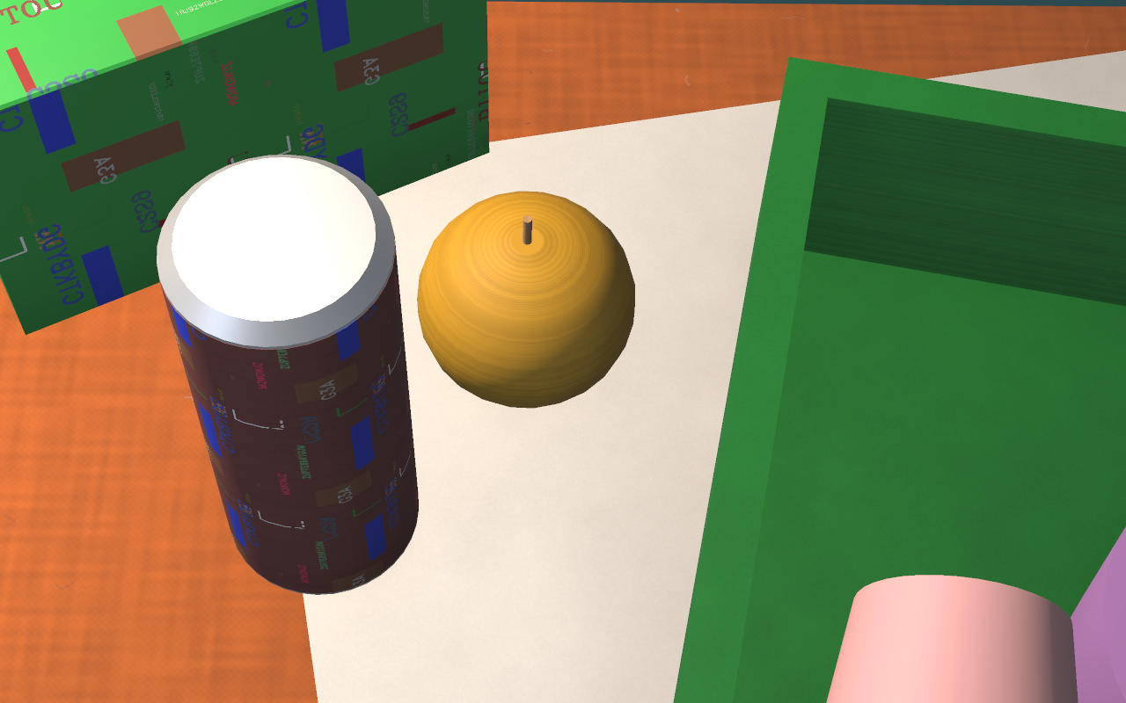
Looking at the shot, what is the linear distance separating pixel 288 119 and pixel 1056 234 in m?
0.227

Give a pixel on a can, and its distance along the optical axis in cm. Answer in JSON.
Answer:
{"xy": [296, 365], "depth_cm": 40.6}

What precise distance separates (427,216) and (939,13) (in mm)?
195

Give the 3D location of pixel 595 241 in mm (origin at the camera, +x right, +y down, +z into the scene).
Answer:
(9, -31, 511)

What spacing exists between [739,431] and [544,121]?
0.606 feet

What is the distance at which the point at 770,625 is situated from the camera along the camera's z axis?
50.4cm

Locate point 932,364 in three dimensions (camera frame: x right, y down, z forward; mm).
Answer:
(110, 4, 551)

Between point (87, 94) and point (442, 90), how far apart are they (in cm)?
11.4

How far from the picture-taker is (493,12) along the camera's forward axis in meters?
0.629

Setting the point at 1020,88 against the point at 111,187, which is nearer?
the point at 111,187

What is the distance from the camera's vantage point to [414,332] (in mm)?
556

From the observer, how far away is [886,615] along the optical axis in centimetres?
43.6

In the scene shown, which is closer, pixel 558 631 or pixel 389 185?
pixel 558 631

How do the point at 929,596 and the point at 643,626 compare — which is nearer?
the point at 929,596

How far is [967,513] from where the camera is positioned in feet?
1.719

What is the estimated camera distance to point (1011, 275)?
56.2cm

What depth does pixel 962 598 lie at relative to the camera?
0.429 metres

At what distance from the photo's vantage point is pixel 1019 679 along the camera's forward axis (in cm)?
42.0
